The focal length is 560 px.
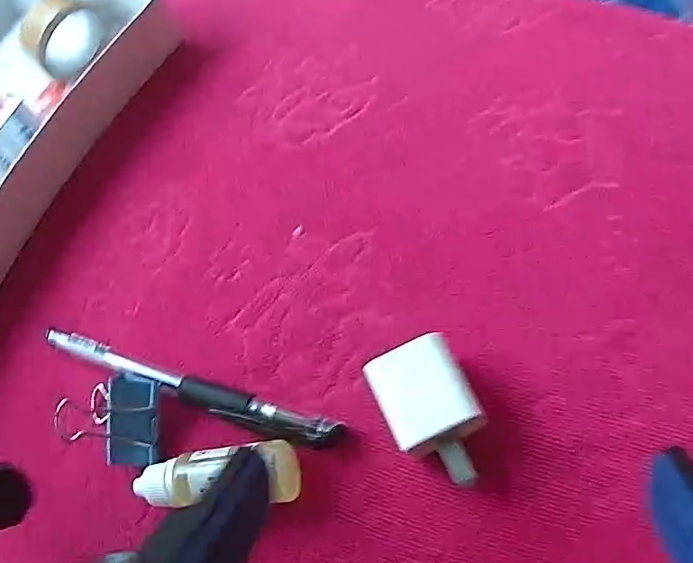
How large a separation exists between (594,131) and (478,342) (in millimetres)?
102

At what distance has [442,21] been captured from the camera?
0.829 feet

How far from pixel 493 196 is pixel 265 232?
0.297ft

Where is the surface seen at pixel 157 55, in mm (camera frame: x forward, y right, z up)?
(282, -111, 125)

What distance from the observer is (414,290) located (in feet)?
0.642

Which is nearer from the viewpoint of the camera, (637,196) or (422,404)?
(422,404)

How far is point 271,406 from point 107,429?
0.064 meters

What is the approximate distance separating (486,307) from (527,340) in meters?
0.019

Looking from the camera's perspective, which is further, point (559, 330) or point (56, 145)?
point (56, 145)

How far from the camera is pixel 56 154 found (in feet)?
0.824

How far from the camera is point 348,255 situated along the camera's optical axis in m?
0.208

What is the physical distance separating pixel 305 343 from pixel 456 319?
0.054 m

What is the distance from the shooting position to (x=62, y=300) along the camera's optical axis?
237 mm

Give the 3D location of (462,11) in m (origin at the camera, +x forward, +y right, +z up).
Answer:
(0.253, 0.053, 0.137)

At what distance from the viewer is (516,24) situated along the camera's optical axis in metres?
0.241

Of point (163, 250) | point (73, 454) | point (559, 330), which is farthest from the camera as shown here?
point (163, 250)

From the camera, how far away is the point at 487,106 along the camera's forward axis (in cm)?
22.2

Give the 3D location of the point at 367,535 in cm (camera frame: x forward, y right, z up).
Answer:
(16.5, 0.4, -8.1)

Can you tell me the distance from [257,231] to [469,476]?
12.8 cm

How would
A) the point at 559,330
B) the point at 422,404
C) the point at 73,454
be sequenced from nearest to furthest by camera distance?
1. the point at 422,404
2. the point at 559,330
3. the point at 73,454

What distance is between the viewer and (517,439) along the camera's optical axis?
0.541 ft

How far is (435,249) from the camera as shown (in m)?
0.200

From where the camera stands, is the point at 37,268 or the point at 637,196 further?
the point at 37,268
